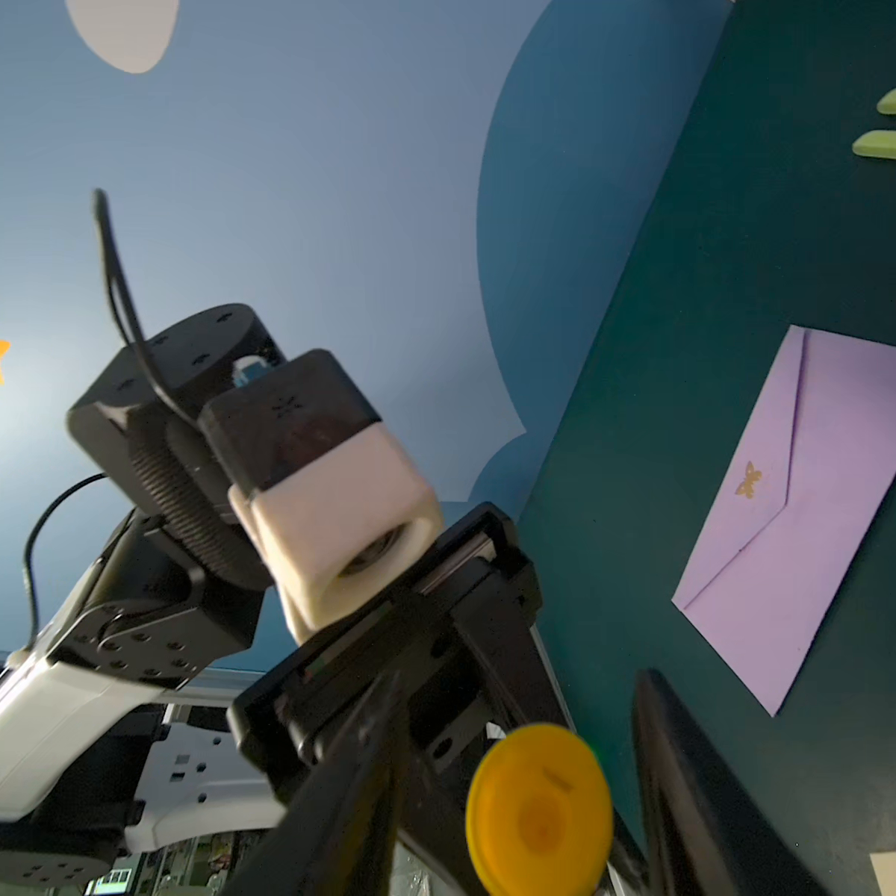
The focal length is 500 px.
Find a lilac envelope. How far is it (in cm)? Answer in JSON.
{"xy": [847, 396], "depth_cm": 32.2}
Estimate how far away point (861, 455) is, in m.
0.30
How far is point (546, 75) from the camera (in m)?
0.54
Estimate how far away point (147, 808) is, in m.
0.33
